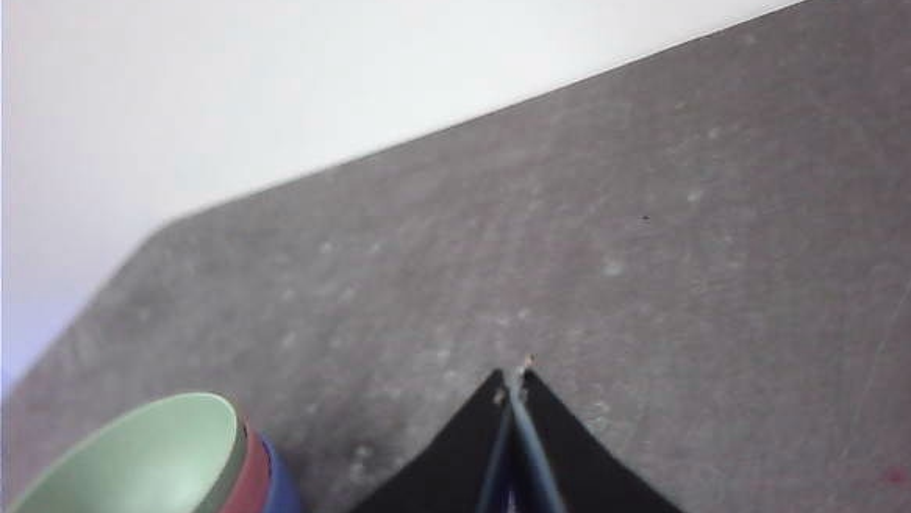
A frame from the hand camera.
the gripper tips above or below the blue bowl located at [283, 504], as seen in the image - Above
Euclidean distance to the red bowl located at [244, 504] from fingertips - 29.8 centimeters
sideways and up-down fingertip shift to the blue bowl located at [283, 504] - Left: 12.8 centimeters; down: 20.4 centimeters
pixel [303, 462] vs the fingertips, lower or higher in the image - Lower
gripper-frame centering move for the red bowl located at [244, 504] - Left: 14.1 centimeters; down: 18.7 centimeters
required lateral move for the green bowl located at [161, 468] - Left
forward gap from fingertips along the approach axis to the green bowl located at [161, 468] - 26.5 centimeters
